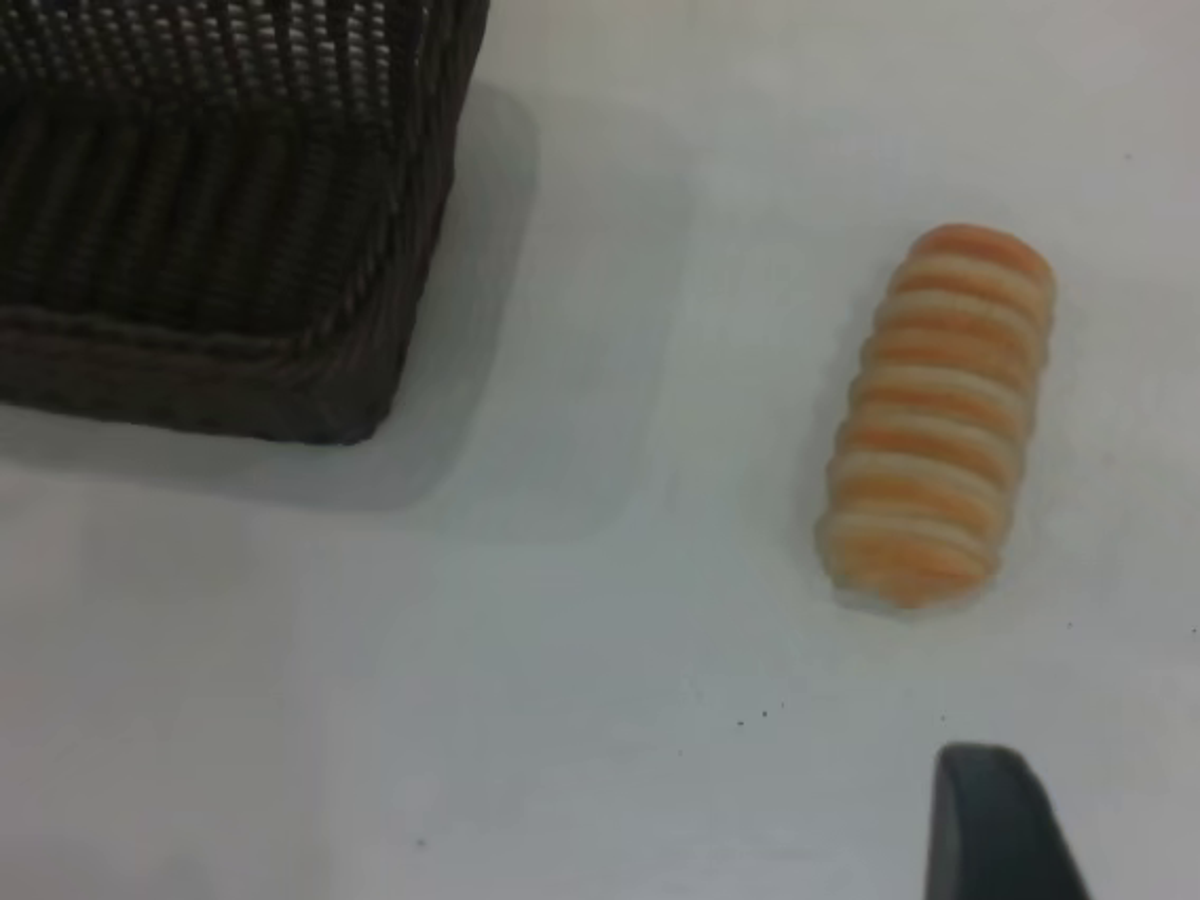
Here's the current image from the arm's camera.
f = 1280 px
From the image, the width of the bread is estimated at 6 cm.
The overall length of the bread works out to 14 cm.
In camera coordinates, the bread has a depth of 44 cm.
